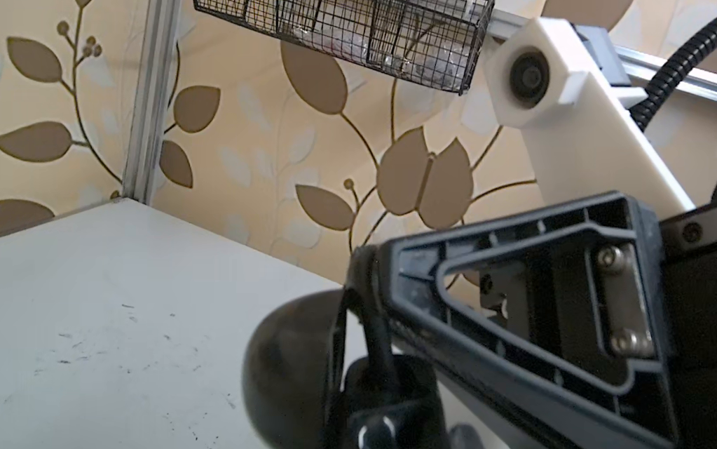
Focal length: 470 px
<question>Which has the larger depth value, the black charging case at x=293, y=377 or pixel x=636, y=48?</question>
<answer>Pixel x=636, y=48.</answer>
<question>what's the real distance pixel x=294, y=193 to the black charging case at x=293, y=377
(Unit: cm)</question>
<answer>70.8 cm.</answer>
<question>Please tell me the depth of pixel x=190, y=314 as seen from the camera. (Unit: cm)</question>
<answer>56.5 cm.</answer>
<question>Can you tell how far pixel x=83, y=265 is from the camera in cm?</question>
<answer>59.9 cm.</answer>
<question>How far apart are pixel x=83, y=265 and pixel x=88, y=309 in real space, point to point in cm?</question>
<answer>9.2 cm.</answer>
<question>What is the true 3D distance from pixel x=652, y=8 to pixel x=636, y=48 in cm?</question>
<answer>5.1 cm.</answer>
